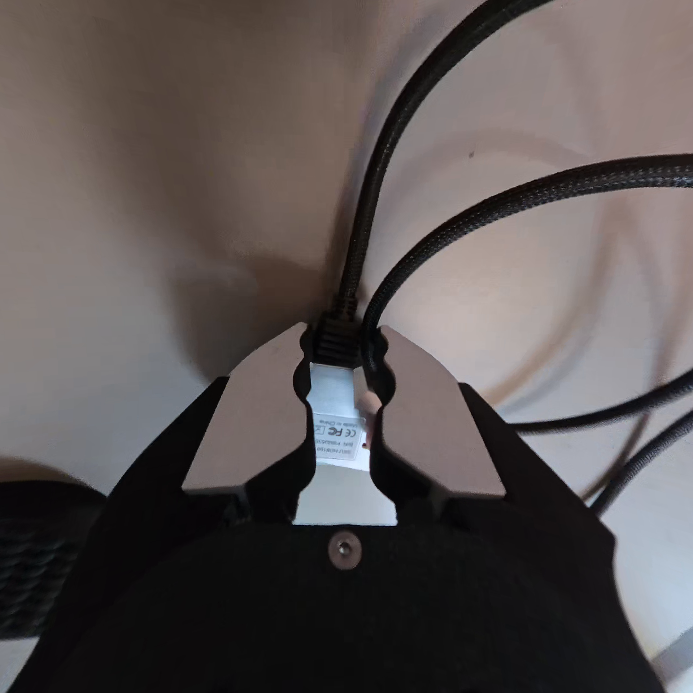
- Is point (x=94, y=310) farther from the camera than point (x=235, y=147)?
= yep
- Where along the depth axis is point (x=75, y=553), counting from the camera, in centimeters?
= 18.0
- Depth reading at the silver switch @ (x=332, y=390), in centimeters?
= 14.3
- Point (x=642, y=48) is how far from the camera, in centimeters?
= 11.5
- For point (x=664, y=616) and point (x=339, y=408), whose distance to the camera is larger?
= point (x=664, y=616)
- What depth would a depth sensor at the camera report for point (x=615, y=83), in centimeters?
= 11.8
